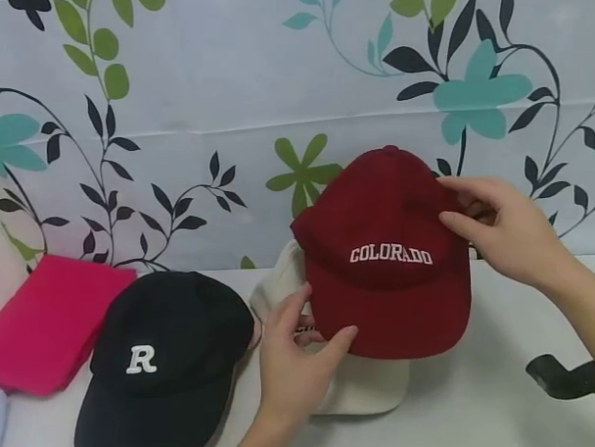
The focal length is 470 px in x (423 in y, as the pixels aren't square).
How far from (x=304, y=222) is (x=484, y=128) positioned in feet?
0.836

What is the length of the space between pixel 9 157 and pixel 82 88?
0.501 feet

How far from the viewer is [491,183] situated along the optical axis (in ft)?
1.420

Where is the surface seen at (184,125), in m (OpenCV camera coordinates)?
(-0.136, -0.131, 0.564)

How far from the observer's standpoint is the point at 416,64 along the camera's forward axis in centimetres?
52.5

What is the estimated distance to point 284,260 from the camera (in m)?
0.577

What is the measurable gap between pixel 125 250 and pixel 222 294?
211 millimetres

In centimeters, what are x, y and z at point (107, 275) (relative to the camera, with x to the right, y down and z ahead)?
(-28.5, 8.6, 69.2)

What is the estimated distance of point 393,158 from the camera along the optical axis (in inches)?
18.70

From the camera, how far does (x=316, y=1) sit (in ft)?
1.583

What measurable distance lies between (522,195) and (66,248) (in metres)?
0.609

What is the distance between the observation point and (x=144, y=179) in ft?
1.989

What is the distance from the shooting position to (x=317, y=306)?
0.480 metres

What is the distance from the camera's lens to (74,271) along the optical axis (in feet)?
2.270

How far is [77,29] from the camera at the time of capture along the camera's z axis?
48.4 centimetres

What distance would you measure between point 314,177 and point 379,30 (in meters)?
0.200

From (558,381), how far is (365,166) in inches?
10.41

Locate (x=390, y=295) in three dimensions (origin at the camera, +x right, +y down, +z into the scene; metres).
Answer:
(0.088, 0.076, 0.453)
